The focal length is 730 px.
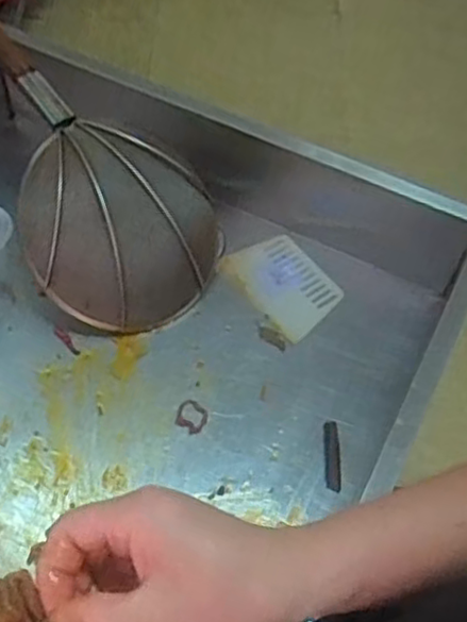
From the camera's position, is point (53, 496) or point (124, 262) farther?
point (124, 262)

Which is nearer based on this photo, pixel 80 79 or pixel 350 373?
pixel 350 373

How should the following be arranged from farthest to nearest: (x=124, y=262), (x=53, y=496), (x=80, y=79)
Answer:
1. (x=80, y=79)
2. (x=124, y=262)
3. (x=53, y=496)

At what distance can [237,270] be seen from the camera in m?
1.023

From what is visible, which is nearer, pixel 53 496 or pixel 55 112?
pixel 53 496

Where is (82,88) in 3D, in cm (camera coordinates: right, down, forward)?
(-20.9, -30.2, 104.2)

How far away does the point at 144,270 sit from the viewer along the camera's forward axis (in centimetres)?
92.4

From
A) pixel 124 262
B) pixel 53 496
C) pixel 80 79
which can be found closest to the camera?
pixel 53 496

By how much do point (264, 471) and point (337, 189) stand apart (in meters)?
0.442

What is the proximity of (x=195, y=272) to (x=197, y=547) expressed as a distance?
685 mm

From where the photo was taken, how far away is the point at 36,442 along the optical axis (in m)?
0.871

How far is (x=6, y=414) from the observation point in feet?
2.932

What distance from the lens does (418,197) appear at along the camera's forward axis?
91.7 cm

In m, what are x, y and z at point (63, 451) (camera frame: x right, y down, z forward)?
(-0.207, 0.172, 0.866)

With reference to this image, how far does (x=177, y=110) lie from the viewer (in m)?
1.056

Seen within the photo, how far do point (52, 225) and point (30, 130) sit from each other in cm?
35.4

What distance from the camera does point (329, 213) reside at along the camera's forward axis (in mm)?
1080

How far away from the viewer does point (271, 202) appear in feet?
3.592

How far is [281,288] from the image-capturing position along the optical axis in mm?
1016

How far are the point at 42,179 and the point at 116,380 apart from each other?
0.860ft

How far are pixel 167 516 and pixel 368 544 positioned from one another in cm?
9.6

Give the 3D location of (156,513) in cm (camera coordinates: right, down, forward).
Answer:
(-3.5, 9.1, 31.8)

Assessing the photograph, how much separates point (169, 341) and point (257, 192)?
0.279m
